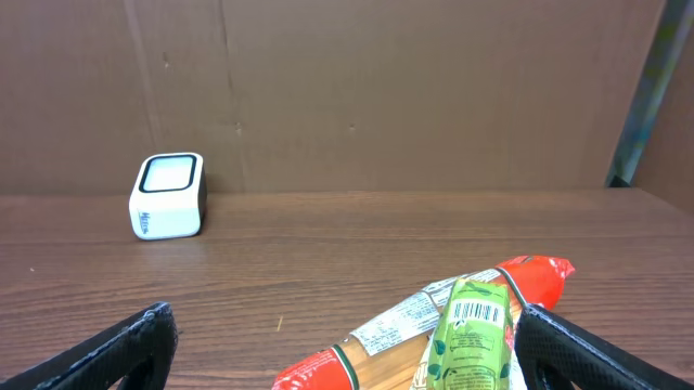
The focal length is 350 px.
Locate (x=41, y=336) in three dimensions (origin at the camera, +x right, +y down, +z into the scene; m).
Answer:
(-0.290, 0.137, 0.335)

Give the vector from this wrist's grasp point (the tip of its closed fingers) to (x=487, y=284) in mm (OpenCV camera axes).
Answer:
(107, 32, 165)

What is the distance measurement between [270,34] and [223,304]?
15.91 inches

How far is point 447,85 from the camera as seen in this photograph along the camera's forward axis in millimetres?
578

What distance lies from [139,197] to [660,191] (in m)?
0.85

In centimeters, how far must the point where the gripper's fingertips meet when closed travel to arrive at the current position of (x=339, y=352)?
16.1

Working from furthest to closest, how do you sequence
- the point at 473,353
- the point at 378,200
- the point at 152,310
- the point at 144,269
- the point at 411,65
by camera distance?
the point at 378,200 > the point at 411,65 > the point at 144,269 > the point at 473,353 > the point at 152,310

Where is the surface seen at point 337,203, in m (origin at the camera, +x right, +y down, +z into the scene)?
(-0.010, 0.016, 0.601)

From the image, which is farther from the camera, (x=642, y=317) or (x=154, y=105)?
(x=154, y=105)

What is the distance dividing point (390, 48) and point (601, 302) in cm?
44.1

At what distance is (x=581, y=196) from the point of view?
619 mm

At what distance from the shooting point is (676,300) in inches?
14.97

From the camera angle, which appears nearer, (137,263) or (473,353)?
(473,353)

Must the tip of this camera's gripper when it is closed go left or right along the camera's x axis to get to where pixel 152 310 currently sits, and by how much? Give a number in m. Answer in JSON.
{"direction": "left", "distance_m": 0.047}

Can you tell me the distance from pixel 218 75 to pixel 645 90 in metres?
0.73

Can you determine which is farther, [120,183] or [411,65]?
[120,183]

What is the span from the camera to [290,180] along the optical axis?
64.2 cm

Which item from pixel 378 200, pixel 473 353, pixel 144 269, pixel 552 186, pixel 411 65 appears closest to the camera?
pixel 473 353

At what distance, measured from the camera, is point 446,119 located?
0.60 meters

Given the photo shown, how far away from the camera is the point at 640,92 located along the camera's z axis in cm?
60.6

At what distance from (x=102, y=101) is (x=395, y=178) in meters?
0.52

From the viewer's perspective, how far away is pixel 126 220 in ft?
1.80

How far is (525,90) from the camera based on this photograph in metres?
0.58

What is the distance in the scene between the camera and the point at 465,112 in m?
0.60

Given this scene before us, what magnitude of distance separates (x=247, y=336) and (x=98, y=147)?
1.611 feet

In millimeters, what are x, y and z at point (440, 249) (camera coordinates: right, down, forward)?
(129, 75, 469)

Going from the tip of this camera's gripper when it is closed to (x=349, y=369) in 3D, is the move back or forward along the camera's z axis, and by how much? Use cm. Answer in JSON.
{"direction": "forward", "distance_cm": 13.6}
